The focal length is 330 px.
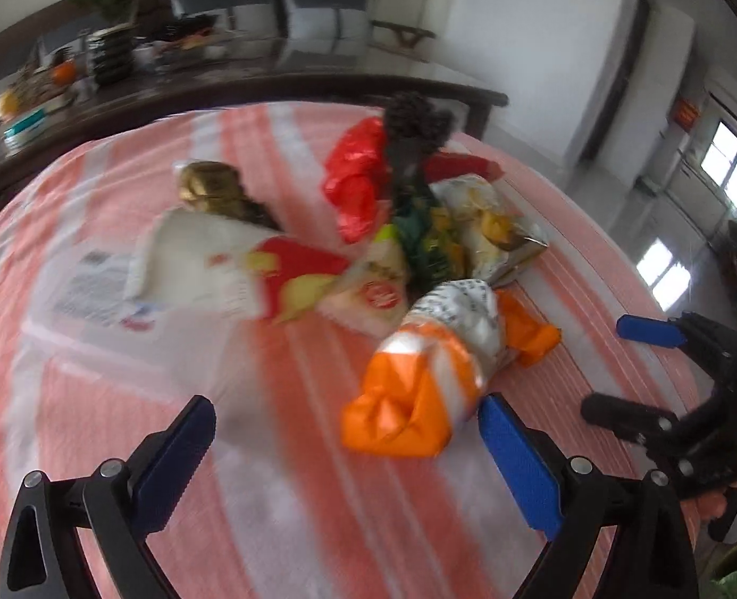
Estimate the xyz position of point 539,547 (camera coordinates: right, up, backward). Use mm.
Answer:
(74, -101, -93)

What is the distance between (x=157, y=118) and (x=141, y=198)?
222mm

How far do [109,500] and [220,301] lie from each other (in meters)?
0.071

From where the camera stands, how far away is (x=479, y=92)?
0.614m

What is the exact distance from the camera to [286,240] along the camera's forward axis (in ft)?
0.387

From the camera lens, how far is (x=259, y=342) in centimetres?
13.6

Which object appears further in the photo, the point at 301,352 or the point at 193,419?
the point at 301,352

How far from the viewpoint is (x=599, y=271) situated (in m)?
0.239

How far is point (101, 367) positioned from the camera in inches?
4.26

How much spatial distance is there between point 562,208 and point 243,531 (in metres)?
0.382

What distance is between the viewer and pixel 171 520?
3.12 inches

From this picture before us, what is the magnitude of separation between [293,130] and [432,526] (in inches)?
13.07

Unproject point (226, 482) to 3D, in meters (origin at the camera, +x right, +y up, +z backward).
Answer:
(-0.050, -0.065, -0.095)

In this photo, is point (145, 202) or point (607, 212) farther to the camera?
point (607, 212)

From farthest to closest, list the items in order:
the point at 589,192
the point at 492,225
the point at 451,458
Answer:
the point at 589,192 > the point at 492,225 > the point at 451,458

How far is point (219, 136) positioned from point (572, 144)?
2.501m

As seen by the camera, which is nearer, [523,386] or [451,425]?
[451,425]

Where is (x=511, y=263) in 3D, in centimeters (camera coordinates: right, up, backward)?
(8.3, 2.1, -17.6)

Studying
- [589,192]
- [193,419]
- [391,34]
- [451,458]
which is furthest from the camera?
[589,192]

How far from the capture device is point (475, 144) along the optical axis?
374 millimetres

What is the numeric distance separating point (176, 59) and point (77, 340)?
57.0cm

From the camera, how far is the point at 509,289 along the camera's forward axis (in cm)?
19.2

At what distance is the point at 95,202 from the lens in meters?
0.179
